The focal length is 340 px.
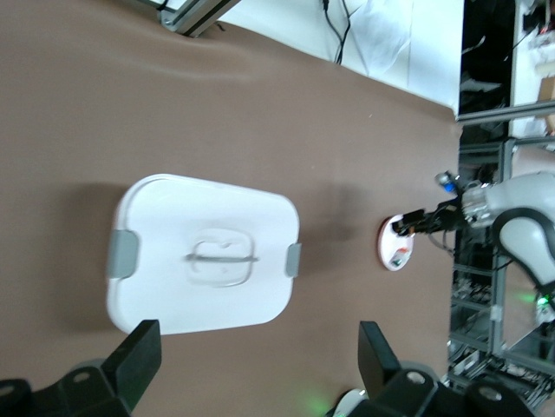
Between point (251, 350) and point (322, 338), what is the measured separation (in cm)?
23.6

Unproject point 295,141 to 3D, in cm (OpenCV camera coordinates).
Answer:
(3.7, -17.5, 83.2)

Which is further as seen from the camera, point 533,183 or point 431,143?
point 431,143

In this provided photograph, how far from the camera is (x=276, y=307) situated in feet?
2.069

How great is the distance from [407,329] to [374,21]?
102.6 centimetres

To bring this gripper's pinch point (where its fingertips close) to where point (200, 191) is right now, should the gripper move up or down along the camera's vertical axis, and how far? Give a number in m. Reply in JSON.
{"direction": "up", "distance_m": 0.094}

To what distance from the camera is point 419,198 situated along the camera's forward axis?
47.43 inches

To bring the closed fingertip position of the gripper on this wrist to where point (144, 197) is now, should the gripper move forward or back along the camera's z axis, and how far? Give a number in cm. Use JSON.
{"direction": "forward", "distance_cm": 30.3}

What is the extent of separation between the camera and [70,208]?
1.791 feet

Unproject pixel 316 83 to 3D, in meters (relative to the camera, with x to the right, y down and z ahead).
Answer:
(0.093, -0.331, 0.866)

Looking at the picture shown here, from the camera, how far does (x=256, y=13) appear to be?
29.67 inches

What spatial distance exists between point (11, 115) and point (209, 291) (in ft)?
1.298

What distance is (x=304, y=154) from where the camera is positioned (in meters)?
0.854

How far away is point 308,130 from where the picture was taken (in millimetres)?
857

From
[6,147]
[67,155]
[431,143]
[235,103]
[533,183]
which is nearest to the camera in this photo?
[6,147]

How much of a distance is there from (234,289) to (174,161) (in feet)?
0.900

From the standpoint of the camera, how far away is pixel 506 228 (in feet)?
1.929

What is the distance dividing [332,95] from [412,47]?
46.4cm

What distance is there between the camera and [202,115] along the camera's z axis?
2.226 ft

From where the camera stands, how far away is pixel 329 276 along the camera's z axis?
0.934m

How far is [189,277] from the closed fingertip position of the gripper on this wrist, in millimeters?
378

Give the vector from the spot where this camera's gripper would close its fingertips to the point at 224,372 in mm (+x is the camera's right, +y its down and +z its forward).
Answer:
(-113, 290, 573)

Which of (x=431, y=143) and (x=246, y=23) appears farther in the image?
(x=431, y=143)

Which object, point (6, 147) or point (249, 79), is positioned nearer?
point (6, 147)

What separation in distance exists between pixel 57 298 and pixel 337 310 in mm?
688

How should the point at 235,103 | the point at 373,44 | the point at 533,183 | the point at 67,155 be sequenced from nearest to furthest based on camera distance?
the point at 67,155, the point at 533,183, the point at 235,103, the point at 373,44

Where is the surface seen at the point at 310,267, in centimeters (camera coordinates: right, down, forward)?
(8.1, 14.4, 88.6)
